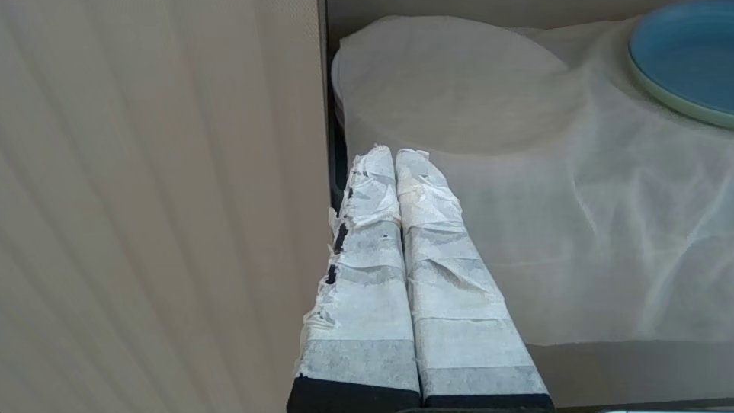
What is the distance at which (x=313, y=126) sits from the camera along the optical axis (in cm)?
31.2

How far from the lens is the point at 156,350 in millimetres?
486

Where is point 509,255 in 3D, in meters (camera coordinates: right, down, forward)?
(0.123, 0.042, 0.436)

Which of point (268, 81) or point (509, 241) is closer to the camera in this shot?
point (268, 81)

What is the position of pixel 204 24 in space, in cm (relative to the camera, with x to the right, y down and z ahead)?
(-8.7, -9.8, 26.1)

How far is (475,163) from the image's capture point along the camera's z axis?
0.406 m

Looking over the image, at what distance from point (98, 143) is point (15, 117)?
4.8cm

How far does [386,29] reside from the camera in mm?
538

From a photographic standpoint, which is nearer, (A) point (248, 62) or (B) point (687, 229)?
(A) point (248, 62)

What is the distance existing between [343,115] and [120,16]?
214 mm

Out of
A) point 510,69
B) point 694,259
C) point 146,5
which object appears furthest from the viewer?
point 510,69

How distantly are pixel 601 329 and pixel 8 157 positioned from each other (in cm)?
52.8

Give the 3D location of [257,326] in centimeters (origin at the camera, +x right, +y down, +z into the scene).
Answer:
(-10.4, 11.3, 46.6)

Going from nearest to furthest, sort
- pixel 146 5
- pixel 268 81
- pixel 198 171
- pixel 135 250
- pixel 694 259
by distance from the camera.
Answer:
pixel 146 5 < pixel 268 81 < pixel 198 171 < pixel 135 250 < pixel 694 259

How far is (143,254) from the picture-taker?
385mm

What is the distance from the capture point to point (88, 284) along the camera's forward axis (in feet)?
1.333

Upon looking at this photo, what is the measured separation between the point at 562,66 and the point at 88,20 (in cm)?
43.6

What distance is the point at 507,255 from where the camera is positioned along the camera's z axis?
43.5 cm

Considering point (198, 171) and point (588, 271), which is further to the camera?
point (588, 271)

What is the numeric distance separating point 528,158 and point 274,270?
0.756ft

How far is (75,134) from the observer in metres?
0.304

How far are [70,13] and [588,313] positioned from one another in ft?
1.589

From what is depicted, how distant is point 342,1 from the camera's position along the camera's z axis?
61.4 centimetres
